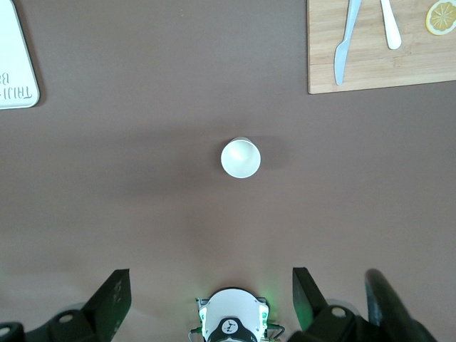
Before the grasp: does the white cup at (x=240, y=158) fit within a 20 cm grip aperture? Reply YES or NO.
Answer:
YES
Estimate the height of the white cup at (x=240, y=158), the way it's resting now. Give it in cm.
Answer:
~7.3 cm
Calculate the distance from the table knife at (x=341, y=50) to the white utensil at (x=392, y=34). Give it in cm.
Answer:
~9.7 cm
